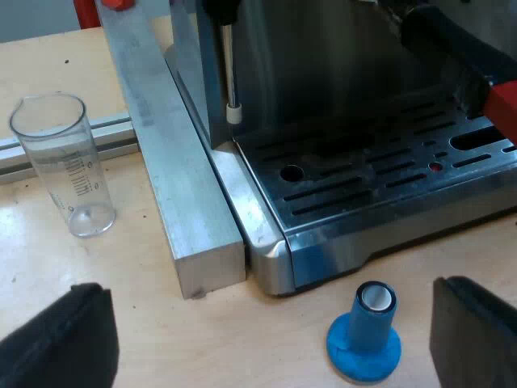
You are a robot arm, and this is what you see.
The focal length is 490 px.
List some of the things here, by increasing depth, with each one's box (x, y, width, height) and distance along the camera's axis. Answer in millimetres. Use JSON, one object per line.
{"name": "black portafilter", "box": [377, 0, 140, 120], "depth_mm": 234}
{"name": "blue plastic tamper", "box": [326, 281, 75, 101], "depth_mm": 317}
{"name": "clear plastic measuring cup", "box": [10, 92, 105, 145], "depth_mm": 384}
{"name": "silver espresso machine", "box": [166, 0, 351, 295], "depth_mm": 408}

